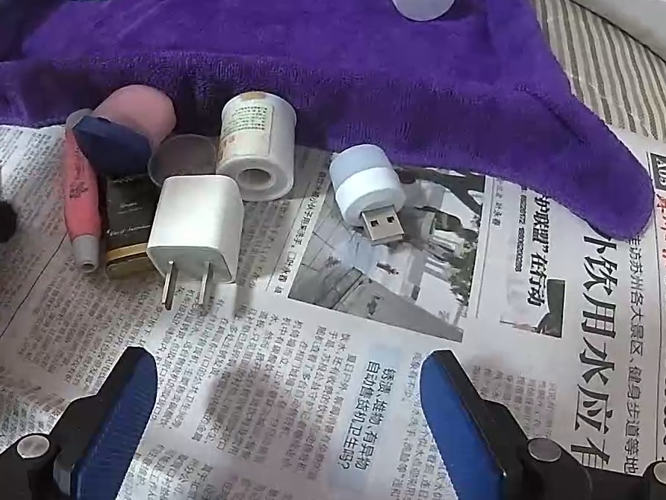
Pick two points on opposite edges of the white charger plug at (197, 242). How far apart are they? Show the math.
True size: about 2.9 cm
Opposite edges: (149, 237), (239, 247)
Size in the image = sqrt((239 - 149)^2 + (247 - 237)^2) = 91 px
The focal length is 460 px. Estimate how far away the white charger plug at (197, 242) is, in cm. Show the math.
Distance from the camera = focal length * true size / size in the image = 460 * 2.9 / 91 = 14.7 cm
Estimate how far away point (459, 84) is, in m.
0.15
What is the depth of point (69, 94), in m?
0.19
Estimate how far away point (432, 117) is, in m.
0.16
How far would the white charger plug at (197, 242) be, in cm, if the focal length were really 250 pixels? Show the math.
Distance from the camera = focal length * true size / size in the image = 250 * 2.9 / 91 = 8.0 cm
